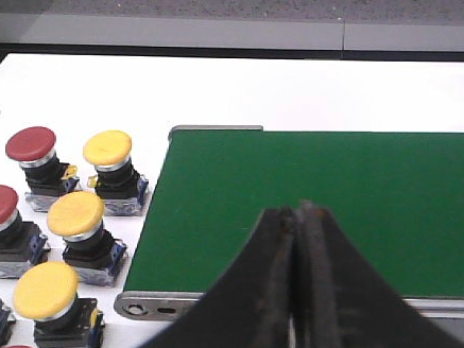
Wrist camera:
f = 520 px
### Does the yellow-capped button seen at (46, 290) measure wider than 5.5 centimetres across? Reply YES or NO.
NO

### What distance is the yellow-capped button seen at (46, 290) from the camera at? Answer in cm.
32.2 centimetres or so.

